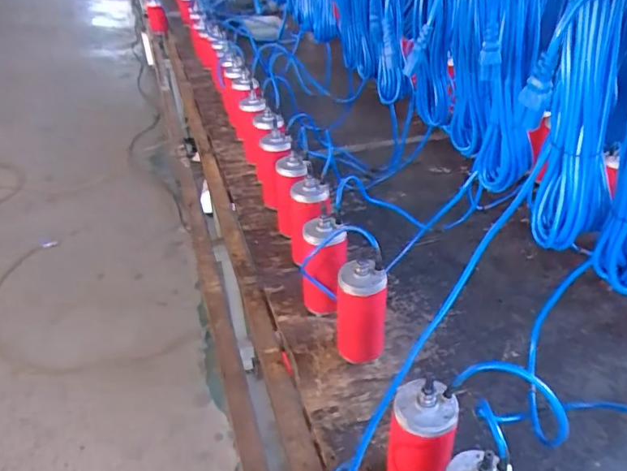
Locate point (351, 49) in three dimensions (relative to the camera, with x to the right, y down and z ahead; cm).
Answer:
(8.3, -39.3, 110.4)

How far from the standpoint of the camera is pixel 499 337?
33.45 inches

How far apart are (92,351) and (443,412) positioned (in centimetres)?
165.4

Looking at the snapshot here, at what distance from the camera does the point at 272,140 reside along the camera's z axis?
116.3cm

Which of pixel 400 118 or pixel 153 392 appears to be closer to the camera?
pixel 400 118

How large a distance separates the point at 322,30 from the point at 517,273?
782 mm

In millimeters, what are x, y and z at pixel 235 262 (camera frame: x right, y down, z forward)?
(-160, 57, 1108)

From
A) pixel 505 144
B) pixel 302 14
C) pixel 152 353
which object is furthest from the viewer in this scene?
pixel 152 353

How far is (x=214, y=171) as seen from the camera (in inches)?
53.94

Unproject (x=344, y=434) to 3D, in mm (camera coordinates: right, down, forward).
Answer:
(46, 287, 747)

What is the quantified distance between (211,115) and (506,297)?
1073 mm

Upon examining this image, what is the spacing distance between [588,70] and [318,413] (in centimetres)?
58.1

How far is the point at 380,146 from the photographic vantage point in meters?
1.467

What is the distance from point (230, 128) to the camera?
1554 mm

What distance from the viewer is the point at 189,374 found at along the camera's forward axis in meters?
1.824

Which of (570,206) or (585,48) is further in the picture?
(570,206)

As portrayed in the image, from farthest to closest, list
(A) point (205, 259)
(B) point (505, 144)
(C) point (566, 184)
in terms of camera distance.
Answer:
(A) point (205, 259) > (B) point (505, 144) > (C) point (566, 184)

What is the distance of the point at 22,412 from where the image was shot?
1704mm

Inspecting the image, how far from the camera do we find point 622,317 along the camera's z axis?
88.9 centimetres

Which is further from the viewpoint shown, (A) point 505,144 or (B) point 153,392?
(B) point 153,392

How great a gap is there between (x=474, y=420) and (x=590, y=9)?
558mm

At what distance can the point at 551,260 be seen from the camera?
1055 millimetres

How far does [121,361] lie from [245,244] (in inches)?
38.58
